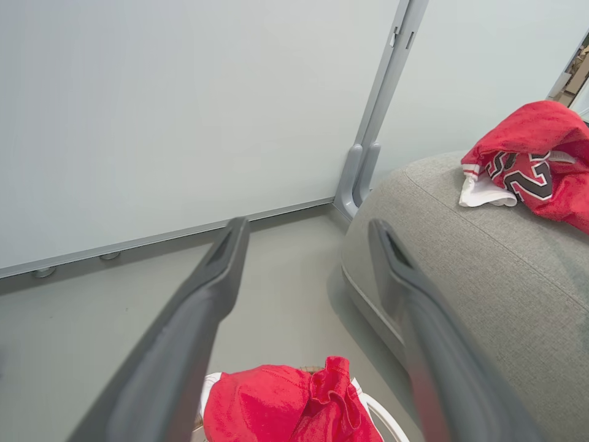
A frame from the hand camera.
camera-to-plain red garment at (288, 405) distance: 0.329 meters.
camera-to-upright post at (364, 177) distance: 0.814 meters.
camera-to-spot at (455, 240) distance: 0.379 meters.
